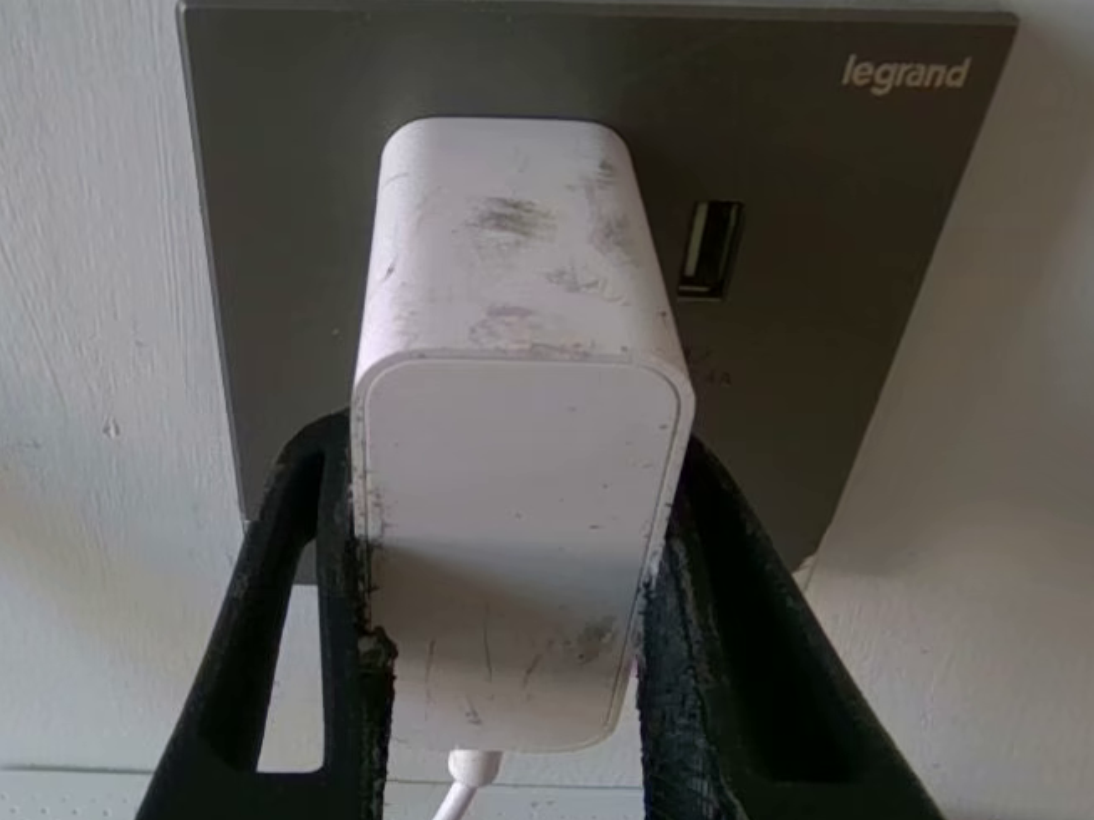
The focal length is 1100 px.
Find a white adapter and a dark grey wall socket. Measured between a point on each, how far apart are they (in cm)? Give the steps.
White adapter: pixel (521, 374), depth ≈ 9.4 cm
Dark grey wall socket: pixel (788, 101), depth ≈ 11.5 cm
Difference across the image ≈ 4.3 cm
Depth difference = 11.5 - 9.4 = 2.1 cm
Distance = √(difference across the image² + depth difference²) = √(4.3² + 2.1²) = 4.8 cm
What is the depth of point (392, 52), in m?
0.115
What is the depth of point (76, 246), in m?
0.141
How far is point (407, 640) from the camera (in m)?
0.114
